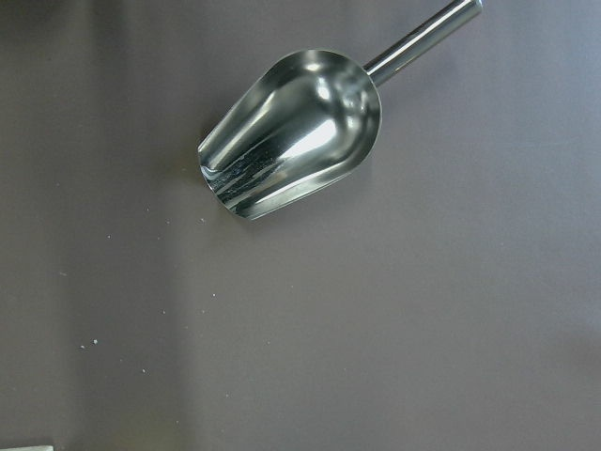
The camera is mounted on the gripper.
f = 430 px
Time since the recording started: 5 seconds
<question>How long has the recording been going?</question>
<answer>The recording has been going for 5 seconds.</answer>
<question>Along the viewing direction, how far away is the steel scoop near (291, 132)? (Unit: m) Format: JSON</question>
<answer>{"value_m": 0.335}</answer>
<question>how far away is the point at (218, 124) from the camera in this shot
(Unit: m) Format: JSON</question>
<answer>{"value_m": 0.333}</answer>
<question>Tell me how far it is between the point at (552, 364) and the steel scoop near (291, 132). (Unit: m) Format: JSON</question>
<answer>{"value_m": 0.315}</answer>
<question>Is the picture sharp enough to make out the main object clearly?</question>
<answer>Yes, it's reasonably sharp.</answer>
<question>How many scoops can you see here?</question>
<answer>There is one scoop.</answer>
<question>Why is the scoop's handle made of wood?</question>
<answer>It isn't; the handle is shiny metal.</answer>
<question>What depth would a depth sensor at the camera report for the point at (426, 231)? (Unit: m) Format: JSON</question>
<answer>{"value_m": 0.375}</answer>
